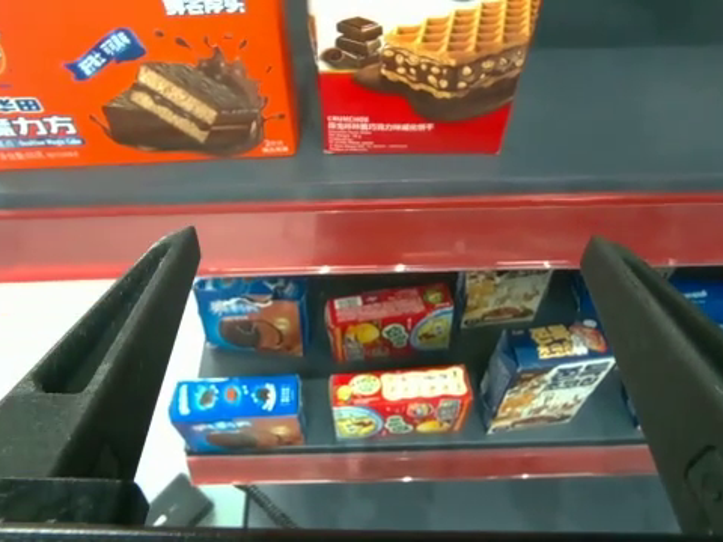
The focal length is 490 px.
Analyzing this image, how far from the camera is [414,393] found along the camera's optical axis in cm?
50.0

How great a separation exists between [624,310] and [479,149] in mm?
170

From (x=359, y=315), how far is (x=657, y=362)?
1.542 feet

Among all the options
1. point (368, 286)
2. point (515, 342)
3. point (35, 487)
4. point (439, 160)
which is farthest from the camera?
point (368, 286)

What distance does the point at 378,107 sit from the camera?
244mm

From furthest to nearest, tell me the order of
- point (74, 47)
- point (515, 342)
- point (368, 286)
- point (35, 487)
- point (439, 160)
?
1. point (368, 286)
2. point (515, 342)
3. point (439, 160)
4. point (74, 47)
5. point (35, 487)

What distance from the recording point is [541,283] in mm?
590

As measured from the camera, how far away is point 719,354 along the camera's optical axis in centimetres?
9.0

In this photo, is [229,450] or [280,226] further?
[229,450]

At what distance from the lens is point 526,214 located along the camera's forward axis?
25.3 centimetres

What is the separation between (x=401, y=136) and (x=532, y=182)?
0.232 feet

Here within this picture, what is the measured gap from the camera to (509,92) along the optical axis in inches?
9.39

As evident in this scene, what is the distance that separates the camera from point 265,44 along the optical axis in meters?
0.217

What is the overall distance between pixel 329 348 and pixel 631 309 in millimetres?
528

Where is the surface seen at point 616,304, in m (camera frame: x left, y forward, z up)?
(-0.058, 0.112, -0.008)

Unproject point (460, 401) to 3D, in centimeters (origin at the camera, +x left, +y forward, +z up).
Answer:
(-10.1, 50.4, -13.3)

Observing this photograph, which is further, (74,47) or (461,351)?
(461,351)

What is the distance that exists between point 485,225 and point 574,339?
26.4 cm

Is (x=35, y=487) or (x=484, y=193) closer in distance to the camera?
(x=35, y=487)

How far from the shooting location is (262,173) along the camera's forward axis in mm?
256

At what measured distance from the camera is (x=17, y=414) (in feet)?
0.241

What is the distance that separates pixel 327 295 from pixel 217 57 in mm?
419

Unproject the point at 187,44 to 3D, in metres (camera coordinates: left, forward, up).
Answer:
(0.076, 0.215, 0.099)
